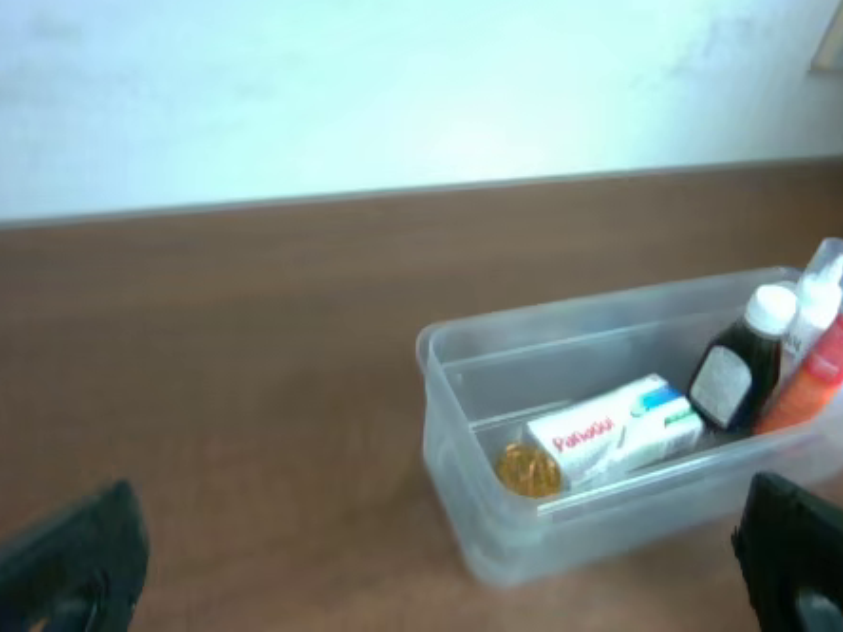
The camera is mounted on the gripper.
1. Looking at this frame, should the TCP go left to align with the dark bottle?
No
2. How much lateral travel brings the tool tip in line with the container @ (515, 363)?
Right by 4cm
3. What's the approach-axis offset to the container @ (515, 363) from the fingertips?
27cm
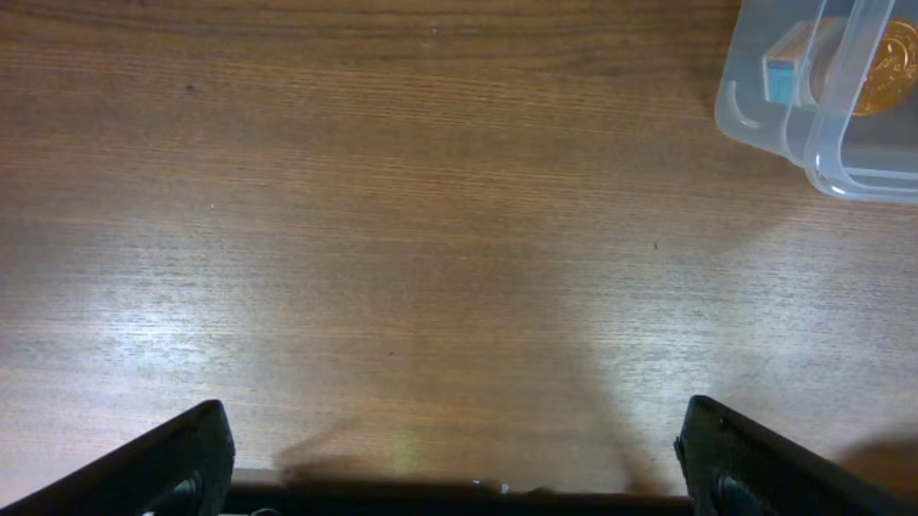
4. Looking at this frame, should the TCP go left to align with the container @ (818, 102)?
No
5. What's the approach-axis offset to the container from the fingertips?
10cm
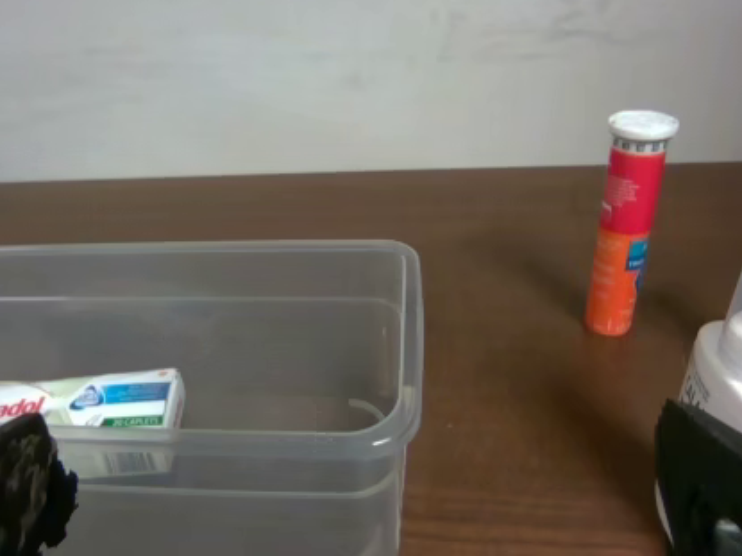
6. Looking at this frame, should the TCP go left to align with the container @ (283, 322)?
Yes
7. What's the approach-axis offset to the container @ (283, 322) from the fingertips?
20cm
